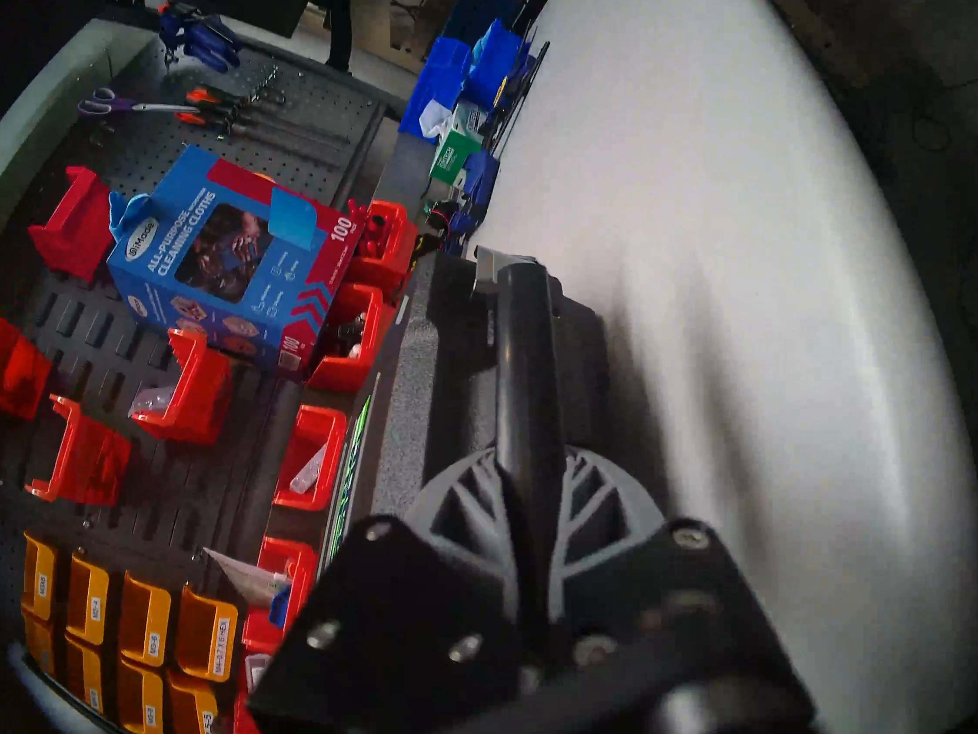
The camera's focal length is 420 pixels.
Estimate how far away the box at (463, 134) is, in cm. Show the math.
Actual span ≈ 15.4 cm
Edge pixels: (440, 179), (478, 107)
Span in pixels = sqrt((478 - 440)^2 + (179 - 107)^2) = 81 px
Distance from the camera = focal length * actual span / span in pixels = 420 * 15.4 / 81 = 79.9 cm
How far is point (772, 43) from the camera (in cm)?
19.3
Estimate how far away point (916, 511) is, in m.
0.093
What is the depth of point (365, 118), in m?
0.835
